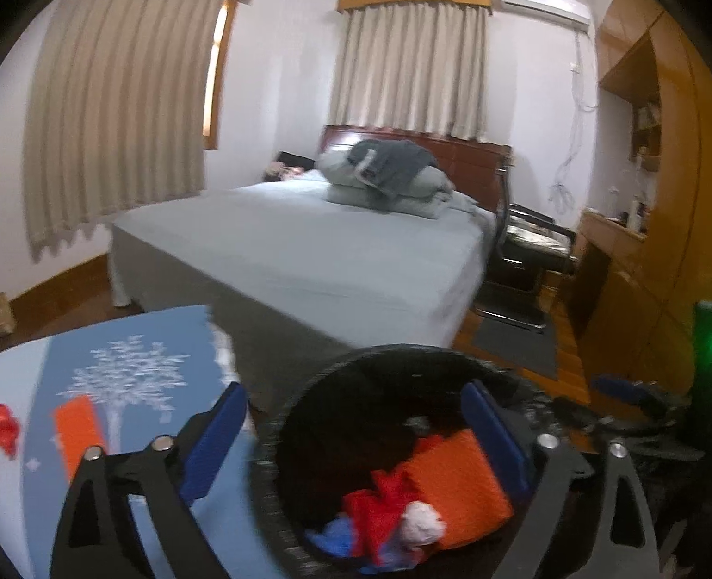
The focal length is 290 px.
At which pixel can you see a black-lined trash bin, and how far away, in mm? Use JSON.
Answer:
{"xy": [308, 405], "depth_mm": 276}

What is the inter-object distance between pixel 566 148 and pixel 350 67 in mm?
2022

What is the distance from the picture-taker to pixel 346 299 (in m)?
0.588

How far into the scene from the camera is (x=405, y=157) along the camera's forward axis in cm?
129.9

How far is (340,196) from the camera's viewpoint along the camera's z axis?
5.186ft

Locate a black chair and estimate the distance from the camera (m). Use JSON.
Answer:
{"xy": [526, 252], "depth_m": 1.284}

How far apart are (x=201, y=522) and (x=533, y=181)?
2.496 meters

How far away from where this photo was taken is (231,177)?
2.316 meters

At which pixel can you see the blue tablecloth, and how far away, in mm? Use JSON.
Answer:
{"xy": [137, 354], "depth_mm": 301}

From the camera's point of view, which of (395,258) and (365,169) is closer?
(395,258)

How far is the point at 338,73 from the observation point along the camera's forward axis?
6.990 ft

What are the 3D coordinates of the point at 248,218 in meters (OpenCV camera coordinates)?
(-0.441, -0.295, 1.085)

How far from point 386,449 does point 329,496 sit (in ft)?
0.344

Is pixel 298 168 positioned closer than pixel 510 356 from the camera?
No

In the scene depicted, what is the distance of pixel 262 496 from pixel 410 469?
19.8 cm

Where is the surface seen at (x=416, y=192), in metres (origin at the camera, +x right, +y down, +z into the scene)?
(0.306, -0.496, 1.369)

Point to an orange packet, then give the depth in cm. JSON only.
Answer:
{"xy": [456, 493], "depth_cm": 23.9}

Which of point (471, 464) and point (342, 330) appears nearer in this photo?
point (471, 464)

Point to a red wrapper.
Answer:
(3, 428)

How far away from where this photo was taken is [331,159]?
4.994 feet

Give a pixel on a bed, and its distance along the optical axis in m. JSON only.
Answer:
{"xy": [308, 247], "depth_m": 0.829}

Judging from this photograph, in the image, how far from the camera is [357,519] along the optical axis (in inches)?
9.34

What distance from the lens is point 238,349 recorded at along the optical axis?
71.7 cm
